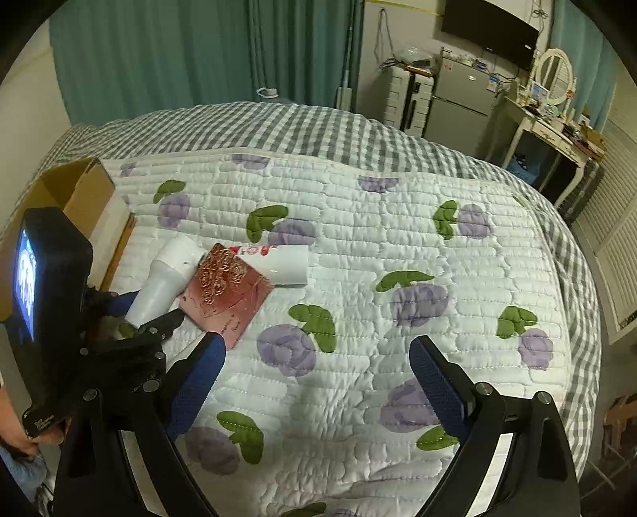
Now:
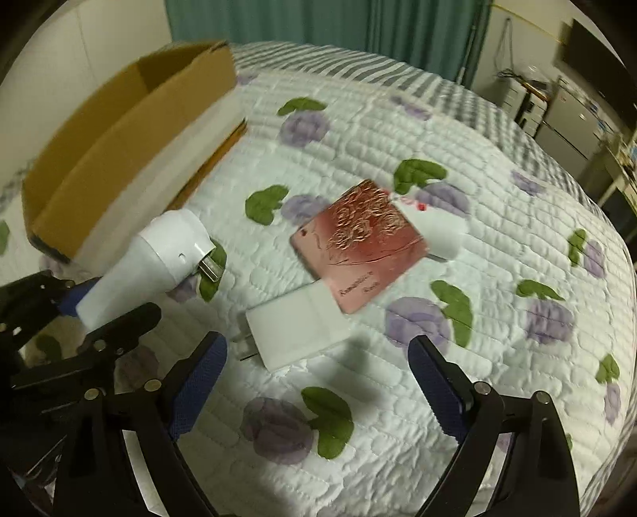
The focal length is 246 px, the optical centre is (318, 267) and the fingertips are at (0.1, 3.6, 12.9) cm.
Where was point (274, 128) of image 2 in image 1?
[153, 215]
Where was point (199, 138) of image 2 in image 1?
[99, 244]
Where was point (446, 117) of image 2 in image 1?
[285, 154]
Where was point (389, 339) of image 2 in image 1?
[266, 362]
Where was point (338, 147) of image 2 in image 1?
[200, 219]
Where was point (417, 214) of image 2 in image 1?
[260, 258]
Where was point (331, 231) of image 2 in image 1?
[200, 292]
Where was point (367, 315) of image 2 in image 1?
[244, 348]
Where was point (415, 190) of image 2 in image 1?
[266, 234]
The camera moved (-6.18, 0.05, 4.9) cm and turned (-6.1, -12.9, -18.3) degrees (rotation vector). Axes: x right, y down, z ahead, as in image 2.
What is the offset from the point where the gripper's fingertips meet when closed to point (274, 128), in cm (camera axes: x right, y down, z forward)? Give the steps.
In image 1: (153, 215)
Lens distortion: too large to triangulate
Depth by eye ≈ 21.3 cm
Right of the camera ≈ -4.4 cm
Down from the camera ≈ -13.8 cm
From the fingertips = (right, down, depth) − fingertips = (-4.4, -13.8, 21.3) − (0.1, 3.6, 12.9) = (-4.5, -17.4, 8.4) cm
Between the fingers? no
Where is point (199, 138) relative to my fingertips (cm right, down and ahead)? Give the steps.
In image 1: (99, 244)
Lens distortion: too large to triangulate
Depth by eye ≈ 16.4 cm
Right of the camera ≈ -9.8 cm
Down from the camera ≈ -10.5 cm
From the fingertips = (right, down, depth) − fingertips = (-9.8, -10.5, 16.4) − (0.1, 3.6, 12.9) = (-9.9, -14.1, 3.5) cm
Between the fingers? no
